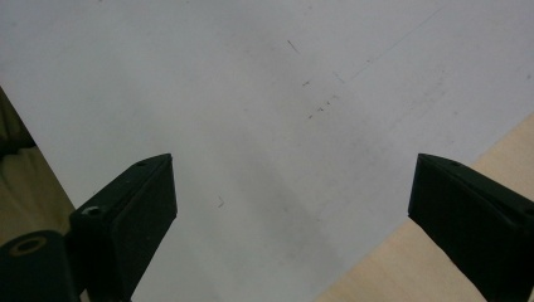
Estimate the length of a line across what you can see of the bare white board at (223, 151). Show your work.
True size ≈ 38.1 cm
Edge pixels: (42, 151), (482, 151)
Size in the image = 482 - 42 = 440 px
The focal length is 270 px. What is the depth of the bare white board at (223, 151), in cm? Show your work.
Distance = focal length · true size / size in the image = 270 · 38.1 / 440 = 23.4 cm
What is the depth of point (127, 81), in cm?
25.1
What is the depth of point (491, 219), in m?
0.065
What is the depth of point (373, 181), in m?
0.226
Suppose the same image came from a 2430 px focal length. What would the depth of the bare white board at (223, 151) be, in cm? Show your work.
Distance = focal length · true size / size in the image = 2430 · 38.1 / 440 = 210.4 cm
